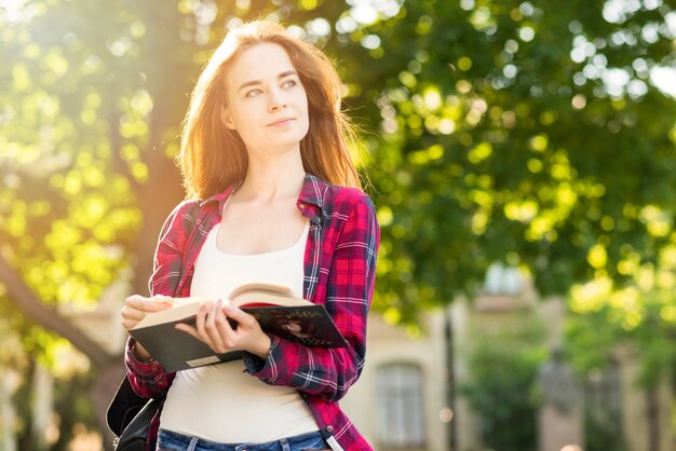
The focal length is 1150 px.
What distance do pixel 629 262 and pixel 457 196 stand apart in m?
2.27

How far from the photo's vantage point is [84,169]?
50.9 feet

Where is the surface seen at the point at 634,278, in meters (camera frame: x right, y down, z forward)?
(3.33, 0.60, 12.94)

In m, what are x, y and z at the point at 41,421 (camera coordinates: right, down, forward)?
(-7.21, 4.77, 28.03)

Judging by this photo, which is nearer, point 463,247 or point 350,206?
point 350,206

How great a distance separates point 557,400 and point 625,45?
33.2 ft

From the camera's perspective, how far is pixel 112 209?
633 inches

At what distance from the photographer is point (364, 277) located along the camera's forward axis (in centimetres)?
276

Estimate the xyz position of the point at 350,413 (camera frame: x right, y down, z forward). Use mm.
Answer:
(356, 5403, 33031)

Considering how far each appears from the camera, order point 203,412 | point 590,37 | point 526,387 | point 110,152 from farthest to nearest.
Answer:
point 526,387 > point 110,152 > point 590,37 > point 203,412

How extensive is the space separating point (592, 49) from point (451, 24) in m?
1.65

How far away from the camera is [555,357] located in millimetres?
20547

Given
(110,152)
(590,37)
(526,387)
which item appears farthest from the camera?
(526,387)

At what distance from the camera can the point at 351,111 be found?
37.4ft

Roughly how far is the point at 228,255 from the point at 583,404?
1218 inches

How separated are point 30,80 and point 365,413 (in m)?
22.5

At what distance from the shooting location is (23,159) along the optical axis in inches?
599

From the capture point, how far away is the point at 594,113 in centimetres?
1190

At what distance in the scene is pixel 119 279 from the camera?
59.1 ft

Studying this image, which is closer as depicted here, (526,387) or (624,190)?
(624,190)

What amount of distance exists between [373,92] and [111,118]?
9.51 ft

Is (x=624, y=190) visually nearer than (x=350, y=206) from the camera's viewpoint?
No

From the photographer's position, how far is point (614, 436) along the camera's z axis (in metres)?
31.0
